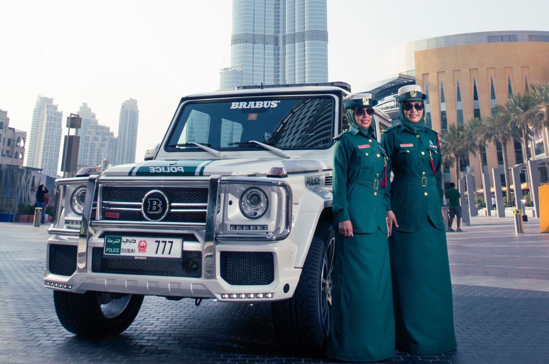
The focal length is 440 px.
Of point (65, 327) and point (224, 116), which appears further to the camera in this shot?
point (224, 116)

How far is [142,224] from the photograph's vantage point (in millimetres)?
3068

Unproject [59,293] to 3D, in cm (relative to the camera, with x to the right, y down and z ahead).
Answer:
(-174, 90, 360)

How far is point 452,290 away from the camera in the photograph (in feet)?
19.0

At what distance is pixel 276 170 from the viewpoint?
3.03m

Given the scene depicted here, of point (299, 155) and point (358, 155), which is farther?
point (299, 155)

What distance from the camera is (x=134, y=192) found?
3203mm

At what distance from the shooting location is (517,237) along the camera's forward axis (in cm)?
1457

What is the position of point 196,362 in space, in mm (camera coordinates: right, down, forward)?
(-553, 1286, 3132)

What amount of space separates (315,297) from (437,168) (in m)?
1.60

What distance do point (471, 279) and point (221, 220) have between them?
517 cm

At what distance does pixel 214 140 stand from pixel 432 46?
264 feet

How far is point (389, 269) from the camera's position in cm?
329

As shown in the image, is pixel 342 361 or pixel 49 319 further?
pixel 49 319

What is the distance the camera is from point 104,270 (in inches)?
124

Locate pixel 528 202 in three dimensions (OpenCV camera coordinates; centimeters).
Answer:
(2245, 185, 3871)

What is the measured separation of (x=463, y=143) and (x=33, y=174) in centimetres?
4615

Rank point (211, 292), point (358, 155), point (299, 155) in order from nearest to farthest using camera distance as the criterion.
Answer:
point (211, 292) → point (358, 155) → point (299, 155)

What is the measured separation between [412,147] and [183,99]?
255 centimetres

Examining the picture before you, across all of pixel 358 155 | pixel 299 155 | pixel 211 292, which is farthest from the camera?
pixel 299 155

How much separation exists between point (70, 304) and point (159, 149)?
1.67m

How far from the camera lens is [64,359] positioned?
3.18 metres

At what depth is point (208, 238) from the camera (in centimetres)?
288
